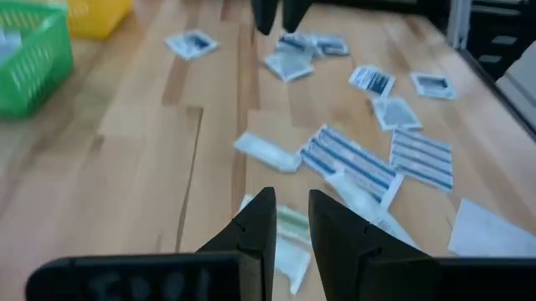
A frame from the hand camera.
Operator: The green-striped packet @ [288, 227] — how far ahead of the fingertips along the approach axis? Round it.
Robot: 0.07 metres
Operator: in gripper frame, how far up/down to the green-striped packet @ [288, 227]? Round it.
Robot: 0.06 metres down
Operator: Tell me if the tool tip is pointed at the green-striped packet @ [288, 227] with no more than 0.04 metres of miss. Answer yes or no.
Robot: No
